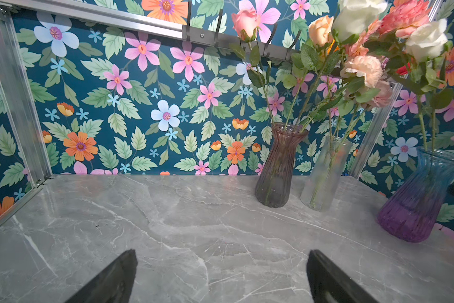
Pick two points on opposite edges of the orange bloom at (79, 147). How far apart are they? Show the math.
Real span ≈ 7.0 cm
Opposite edges: (74, 156), (87, 136)
Apparent span = √((87 − 74)² + (156 − 136)²) = 24 px
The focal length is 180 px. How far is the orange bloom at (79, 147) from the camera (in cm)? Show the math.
Distance from the camera = focal length × real span ÷ apparent span = 180 × 7.0 ÷ 24 = 52.5 cm
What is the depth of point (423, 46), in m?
0.285
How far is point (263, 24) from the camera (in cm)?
51.8
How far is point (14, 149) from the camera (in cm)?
45.5
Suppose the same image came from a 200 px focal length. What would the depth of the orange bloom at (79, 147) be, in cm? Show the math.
Distance from the camera = focal length × real span ÷ apparent span = 200 × 7.0 ÷ 24 = 58.3 cm
